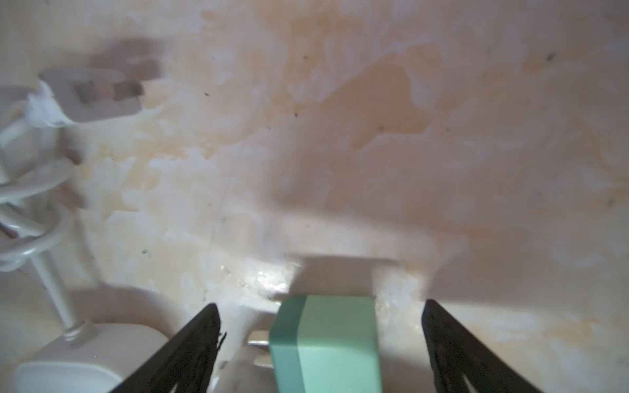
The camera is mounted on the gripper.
Q: how far apart the green plug at 327,340 and the surface at 551,274
[inches] Leave out the unit.
A: 3.8
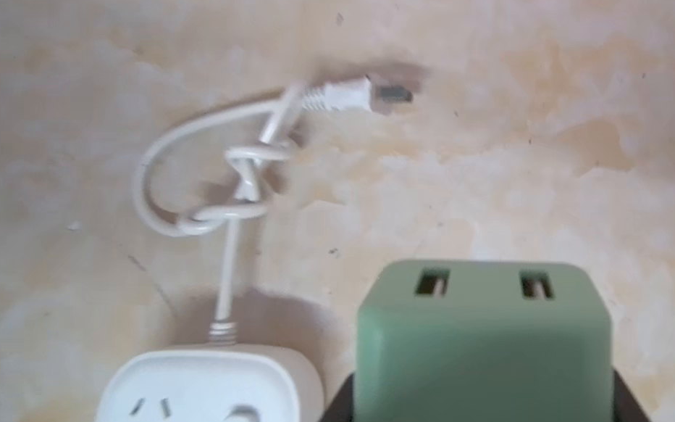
Q: how far apart the green plug at 479,357 and the surface at 449,177
[inches] Leave out the unit.
A: 7.4
